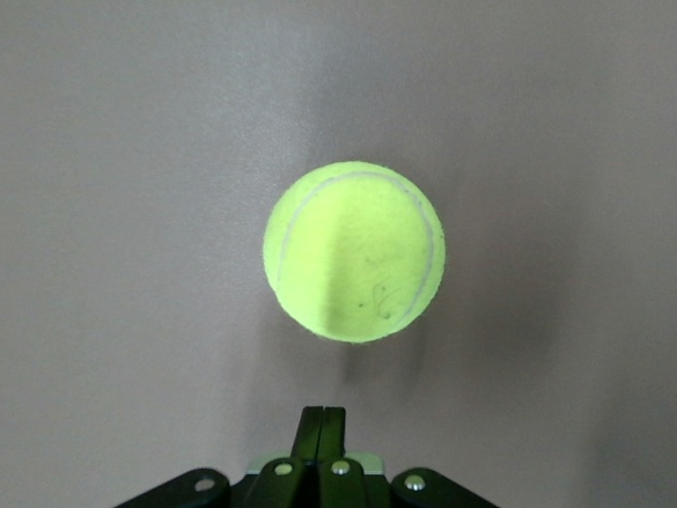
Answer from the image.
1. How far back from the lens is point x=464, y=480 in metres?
0.20 meters.
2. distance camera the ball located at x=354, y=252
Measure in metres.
0.15 meters.
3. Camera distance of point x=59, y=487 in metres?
0.21 meters.
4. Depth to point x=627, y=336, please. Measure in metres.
0.20 meters.
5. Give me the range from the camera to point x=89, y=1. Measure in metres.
0.19 meters.
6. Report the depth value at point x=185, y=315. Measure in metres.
0.20 meters.
